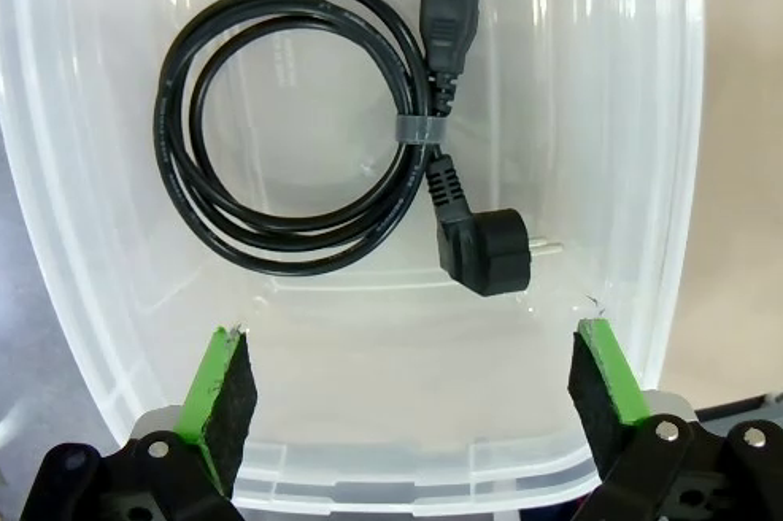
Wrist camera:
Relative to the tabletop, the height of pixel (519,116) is 0.000 meters.
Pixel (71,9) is 0.066 meters above the tabletop.
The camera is 0.257 meters above the tabletop.
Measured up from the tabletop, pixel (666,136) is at 0.107 meters.
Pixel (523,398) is 0.058 meters above the tabletop.
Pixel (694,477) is 0.193 meters above the tabletop.
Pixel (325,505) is 0.107 meters above the tabletop.
